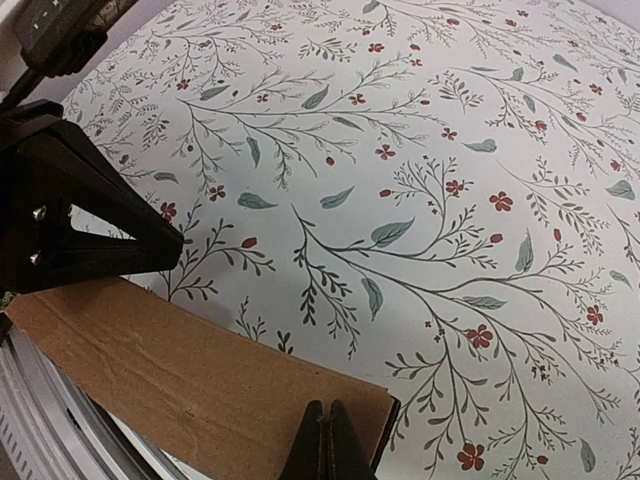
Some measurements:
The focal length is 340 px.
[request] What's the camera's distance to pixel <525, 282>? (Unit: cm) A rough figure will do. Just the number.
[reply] 19
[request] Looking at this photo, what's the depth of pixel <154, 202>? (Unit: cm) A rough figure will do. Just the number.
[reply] 26
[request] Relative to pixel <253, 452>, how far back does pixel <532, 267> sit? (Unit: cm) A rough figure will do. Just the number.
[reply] 10
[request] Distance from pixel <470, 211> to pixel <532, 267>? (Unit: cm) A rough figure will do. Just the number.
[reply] 6
